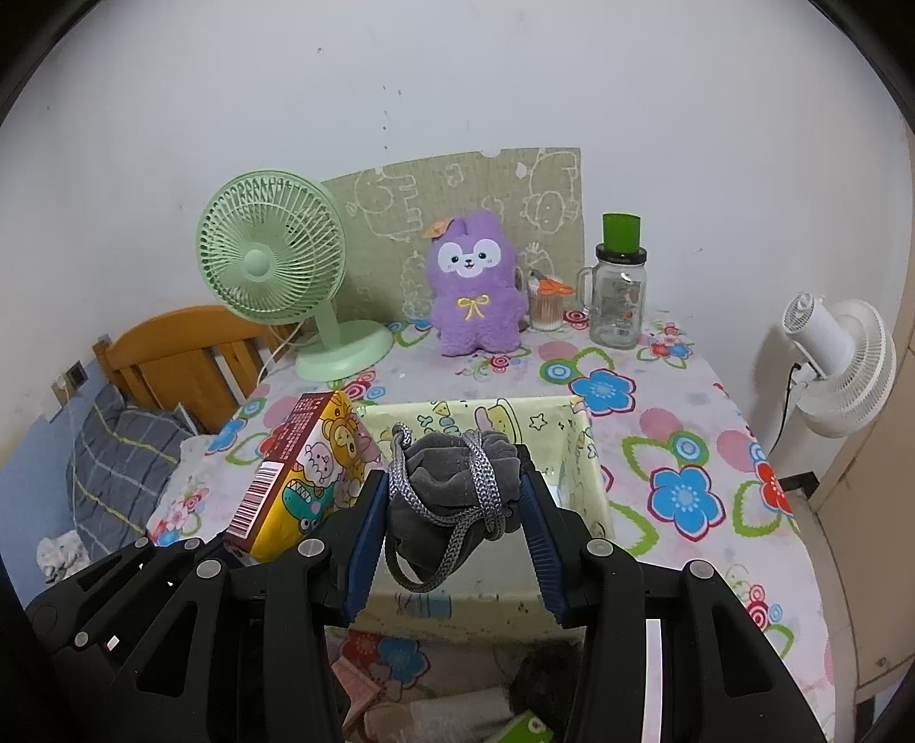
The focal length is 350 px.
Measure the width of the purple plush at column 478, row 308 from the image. I'd say 11.9 cm.
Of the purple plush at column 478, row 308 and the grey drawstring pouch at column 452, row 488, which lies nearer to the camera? Going with the grey drawstring pouch.
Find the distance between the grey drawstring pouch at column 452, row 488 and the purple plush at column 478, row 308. About 38.4 cm, straight-line.
